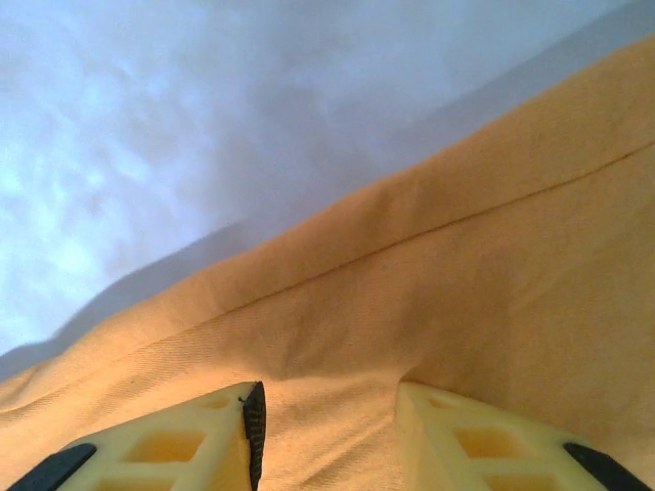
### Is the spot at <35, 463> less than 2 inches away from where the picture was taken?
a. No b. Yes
a

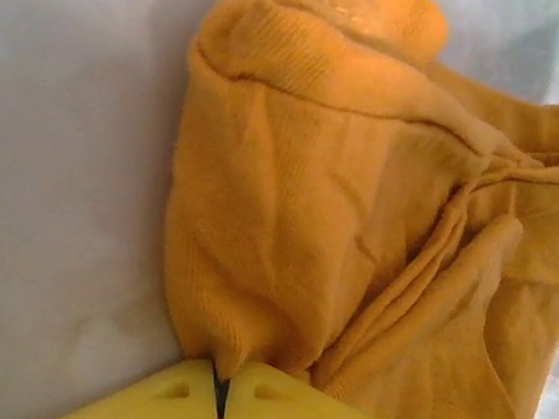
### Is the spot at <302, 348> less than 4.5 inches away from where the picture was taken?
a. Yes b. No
a

